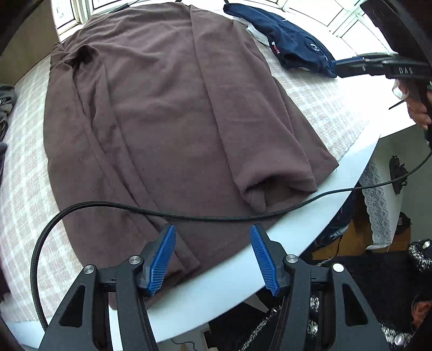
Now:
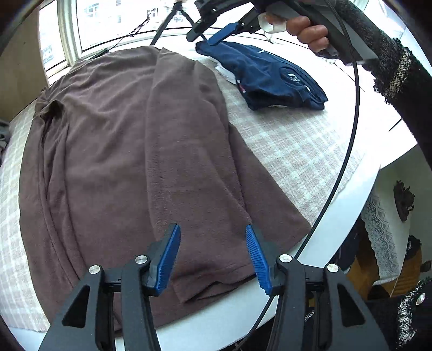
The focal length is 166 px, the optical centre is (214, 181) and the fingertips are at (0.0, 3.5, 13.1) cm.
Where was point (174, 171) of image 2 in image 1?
[240, 106]
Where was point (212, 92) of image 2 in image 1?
[253, 49]
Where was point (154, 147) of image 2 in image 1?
[215, 85]
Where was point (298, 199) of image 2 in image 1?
[325, 142]
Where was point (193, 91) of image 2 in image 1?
[239, 45]
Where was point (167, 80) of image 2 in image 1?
[209, 32]
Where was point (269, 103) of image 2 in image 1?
[299, 66]
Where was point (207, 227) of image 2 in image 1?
[274, 150]
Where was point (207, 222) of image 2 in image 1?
[274, 147]
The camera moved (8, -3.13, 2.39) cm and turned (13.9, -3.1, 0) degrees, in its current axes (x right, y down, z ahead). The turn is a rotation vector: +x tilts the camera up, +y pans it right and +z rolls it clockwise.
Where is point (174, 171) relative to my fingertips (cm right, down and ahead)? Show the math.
Same point in image 1: (240, 106)
Lens distortion: small
With the camera's turn undone = (240, 106) rotated by (-13.9, 3.1, 0) degrees = (247, 150)
Disparity in x = 247 - 174 = 73 px
Pixels from centre = 247 - 214 = 33 px
Depth = (focal length * move right - pixels from centre * move ahead) / disparity = (166 * 8 - 33 * 2.39) / 73 = (1328 - 78.87) / 73 = 1249.13 / 73 = 17.1 cm
Right of the camera = (x - centre x) * depth / focal length = (174 - 214) * 17.1 / 166 = -4.1 cm
Down from the camera = (y - centre y) * depth / focal length = (171 - 181) * 17.1 / 166 = -1.0 cm
From the fingertips = (right, down, depth) - fingertips = (-4.1, -1.0, 17.1) - (0.0, 3.5, 13.1) = (-4.1, -4.5, 4.0) cm
Is that point where the fingertips would close? no
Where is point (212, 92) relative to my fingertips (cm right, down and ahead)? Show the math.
Same point in image 1: (253, 49)
Lens distortion: too large to triangulate
Estimated depth: about 22.3 cm
Right of the camera: about -0.3 cm
Down from the camera: about -13.3 cm
From the fingertips = (right, down, depth) - fingertips = (-0.3, -13.3, 22.3) - (0.0, 3.5, 13.1) = (-0.3, -16.8, 9.2) cm
Is that point where the fingertips would close? no
